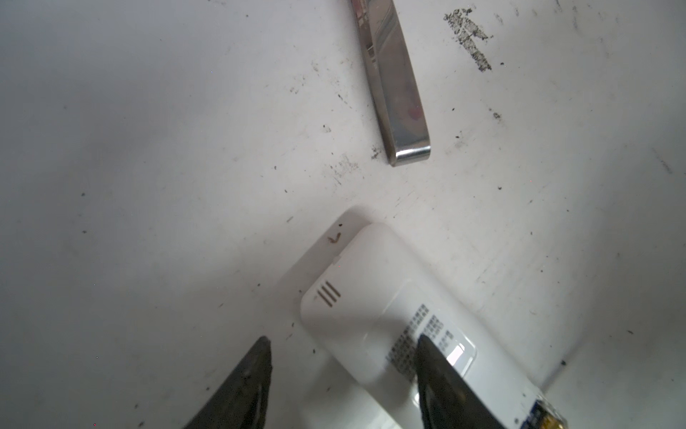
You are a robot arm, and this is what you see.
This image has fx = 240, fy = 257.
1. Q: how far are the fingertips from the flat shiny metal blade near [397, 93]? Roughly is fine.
11 cm.
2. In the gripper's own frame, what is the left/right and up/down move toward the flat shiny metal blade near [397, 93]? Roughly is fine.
3 cm right, 8 cm up.
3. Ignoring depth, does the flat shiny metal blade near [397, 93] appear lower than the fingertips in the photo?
No.
